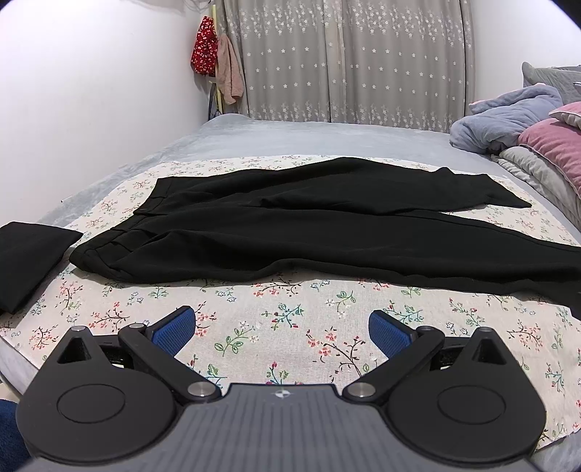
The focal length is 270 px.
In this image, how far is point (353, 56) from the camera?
5.831ft

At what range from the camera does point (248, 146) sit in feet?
3.16

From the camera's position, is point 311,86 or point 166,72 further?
point 311,86

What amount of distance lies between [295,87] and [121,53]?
1431mm

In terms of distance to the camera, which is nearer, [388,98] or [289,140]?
[289,140]

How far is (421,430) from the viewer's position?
0.04 metres

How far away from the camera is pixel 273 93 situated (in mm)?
2071

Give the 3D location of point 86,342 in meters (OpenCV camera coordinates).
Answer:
(-0.069, 0.033, 0.072)

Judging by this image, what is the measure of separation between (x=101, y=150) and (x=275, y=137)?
3.251 ft

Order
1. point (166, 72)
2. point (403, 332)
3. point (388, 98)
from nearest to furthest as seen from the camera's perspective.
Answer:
point (403, 332), point (166, 72), point (388, 98)

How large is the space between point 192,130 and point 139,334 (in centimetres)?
235.3

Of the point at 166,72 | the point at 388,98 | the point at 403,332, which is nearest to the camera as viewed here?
the point at 403,332

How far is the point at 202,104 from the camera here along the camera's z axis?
2.14 m

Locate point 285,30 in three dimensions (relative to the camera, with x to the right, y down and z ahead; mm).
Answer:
(18, -1842, 1735)

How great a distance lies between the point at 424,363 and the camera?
2.90 inches

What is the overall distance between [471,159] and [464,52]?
1632 millimetres

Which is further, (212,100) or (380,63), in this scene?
(212,100)

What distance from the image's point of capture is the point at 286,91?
2039 mm

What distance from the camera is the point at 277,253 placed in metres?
0.30

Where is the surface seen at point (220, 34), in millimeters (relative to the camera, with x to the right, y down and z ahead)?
(-551, -1857, 1757)

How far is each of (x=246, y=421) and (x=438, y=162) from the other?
104.0 centimetres

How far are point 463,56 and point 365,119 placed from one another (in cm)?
116.2

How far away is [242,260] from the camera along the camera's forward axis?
0.31 meters
